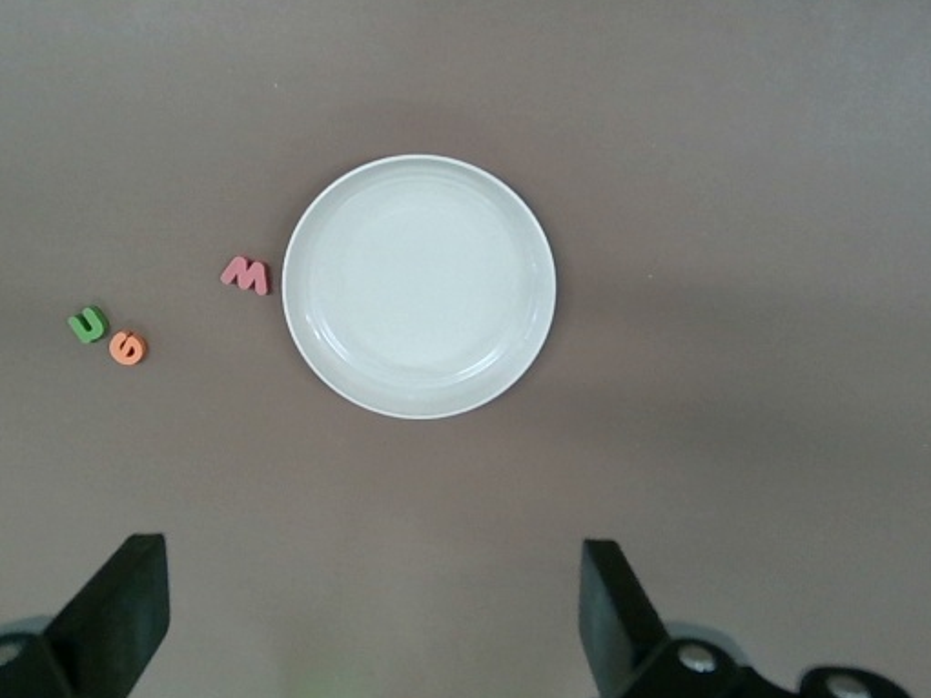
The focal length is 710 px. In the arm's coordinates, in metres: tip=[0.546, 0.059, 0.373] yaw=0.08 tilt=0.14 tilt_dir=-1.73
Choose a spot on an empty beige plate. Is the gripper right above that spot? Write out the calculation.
Empty beige plate: at (421, 287)
Where the gripper would land: (423, 255)
Gap right in the image ≈ -0.002 m
Gap up in the image ≈ -0.024 m
Image right, in the arm's axes = (cos(yaw), sin(yaw)) = (cos(0.08), sin(0.08)) = (0.997, 0.080)
Image up, in the arm's axes = (-sin(yaw), cos(yaw)) = (-0.080, 0.997)
Move = gap right × image right + gap up × image up = -0.002 × (0.997, 0.080) + (-0.024) × (-0.080, 0.997) = (0.000, -0.024) m
Goal = tip + move = (0.546, 0.059) + (0.000, -0.024) = (0.546, 0.035) m
Distance to move = √(0.000² + (-0.024)²) = 0.024 m
Lined up (within 0.02 m)? 0.024 ≥ 0.02, so no
